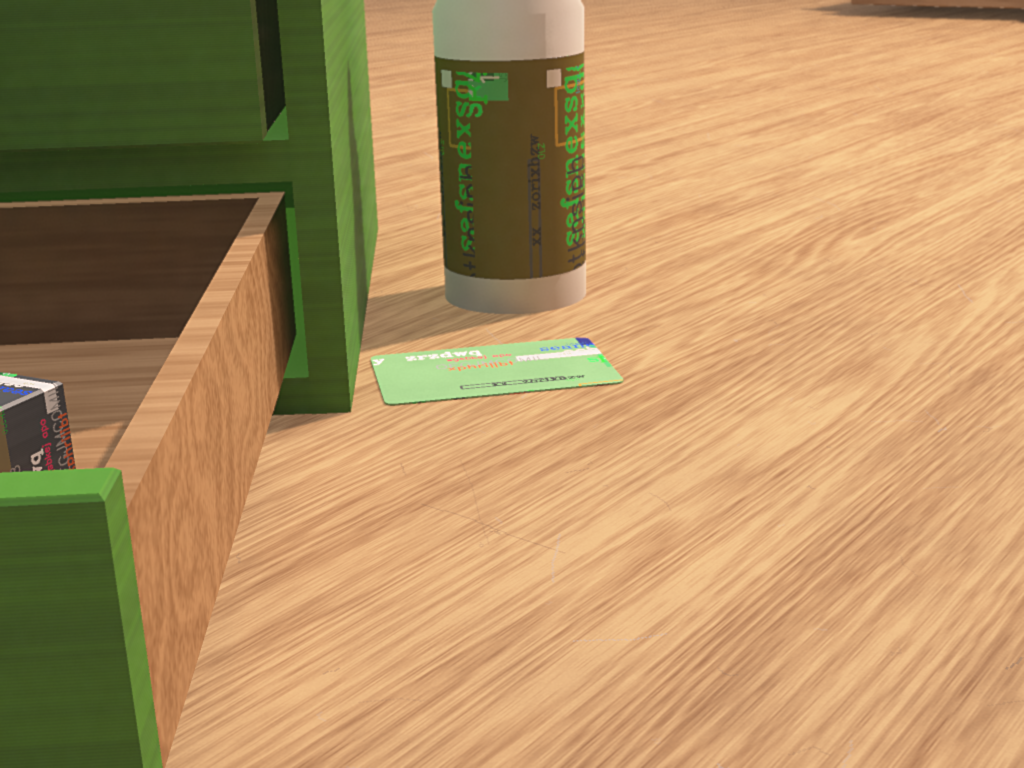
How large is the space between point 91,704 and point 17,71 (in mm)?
246

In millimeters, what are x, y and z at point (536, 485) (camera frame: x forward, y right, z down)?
(391, 7, 30)

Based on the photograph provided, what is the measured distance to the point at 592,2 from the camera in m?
2.27

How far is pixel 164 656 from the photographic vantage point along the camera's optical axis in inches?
9.78

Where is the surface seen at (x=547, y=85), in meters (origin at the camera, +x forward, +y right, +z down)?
(0.527, 0.014, -0.119)

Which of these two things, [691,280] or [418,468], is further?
[691,280]

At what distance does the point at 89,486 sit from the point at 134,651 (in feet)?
0.10

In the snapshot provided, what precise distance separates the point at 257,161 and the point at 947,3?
1580 millimetres

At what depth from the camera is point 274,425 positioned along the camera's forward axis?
0.44m

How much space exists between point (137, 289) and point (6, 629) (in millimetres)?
282

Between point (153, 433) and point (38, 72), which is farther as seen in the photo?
point (38, 72)

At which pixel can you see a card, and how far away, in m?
(492, 371), 0.486 m

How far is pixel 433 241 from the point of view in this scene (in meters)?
0.68

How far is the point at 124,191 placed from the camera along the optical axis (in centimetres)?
69.5

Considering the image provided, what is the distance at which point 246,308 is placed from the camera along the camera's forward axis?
0.37m

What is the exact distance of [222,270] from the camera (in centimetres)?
37.4

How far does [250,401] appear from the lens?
37.1 cm

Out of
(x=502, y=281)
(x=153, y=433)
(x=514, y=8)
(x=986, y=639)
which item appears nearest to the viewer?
(x=153, y=433)
